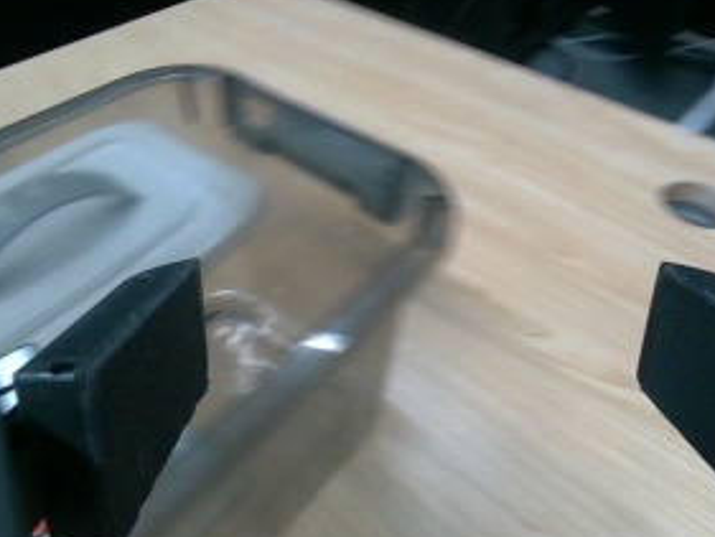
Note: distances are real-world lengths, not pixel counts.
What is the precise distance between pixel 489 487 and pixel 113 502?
20.8 cm

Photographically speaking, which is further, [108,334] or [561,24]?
[561,24]

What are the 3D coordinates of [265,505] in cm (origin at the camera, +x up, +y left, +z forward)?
(-10.2, 3.9, 23.9)

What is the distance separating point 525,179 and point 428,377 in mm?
180

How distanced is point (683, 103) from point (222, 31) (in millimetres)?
1548

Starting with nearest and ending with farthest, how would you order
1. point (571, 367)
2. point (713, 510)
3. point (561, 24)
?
point (713, 510)
point (571, 367)
point (561, 24)

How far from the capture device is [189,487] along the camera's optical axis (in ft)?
0.445

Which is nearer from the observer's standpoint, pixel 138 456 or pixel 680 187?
pixel 138 456

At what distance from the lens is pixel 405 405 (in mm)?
270

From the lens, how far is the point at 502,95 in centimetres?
46.3

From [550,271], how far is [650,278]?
0.058m

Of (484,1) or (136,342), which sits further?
(484,1)

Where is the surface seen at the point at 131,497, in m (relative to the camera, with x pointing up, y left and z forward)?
(-0.029, 0.028, 0.070)

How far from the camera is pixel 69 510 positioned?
0.212ft

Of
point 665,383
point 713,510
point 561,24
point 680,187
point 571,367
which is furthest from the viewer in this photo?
point 561,24

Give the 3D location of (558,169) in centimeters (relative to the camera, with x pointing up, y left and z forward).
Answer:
(7.2, -14.5, 39.5)

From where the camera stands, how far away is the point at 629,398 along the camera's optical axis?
0.887 ft

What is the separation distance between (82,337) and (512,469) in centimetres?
22.3

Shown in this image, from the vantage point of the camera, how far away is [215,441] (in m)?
0.143

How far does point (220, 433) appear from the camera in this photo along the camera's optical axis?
14.4 cm

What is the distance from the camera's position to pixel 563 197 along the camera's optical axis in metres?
0.373

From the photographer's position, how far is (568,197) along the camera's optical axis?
1.225 ft

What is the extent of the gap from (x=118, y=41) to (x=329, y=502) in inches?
19.14
